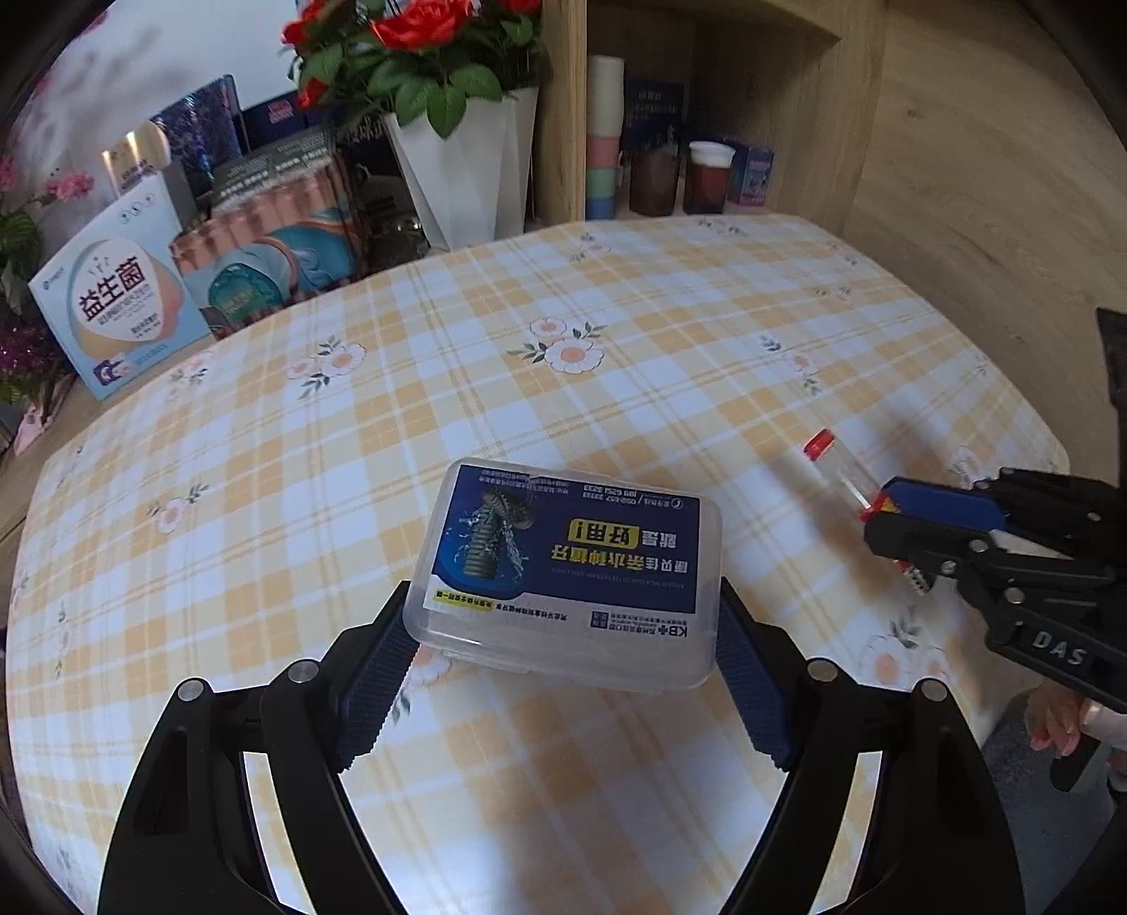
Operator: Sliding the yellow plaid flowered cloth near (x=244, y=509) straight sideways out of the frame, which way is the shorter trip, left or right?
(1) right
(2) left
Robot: (2) left
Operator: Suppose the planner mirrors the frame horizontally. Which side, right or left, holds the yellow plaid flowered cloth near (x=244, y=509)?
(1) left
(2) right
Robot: (2) right
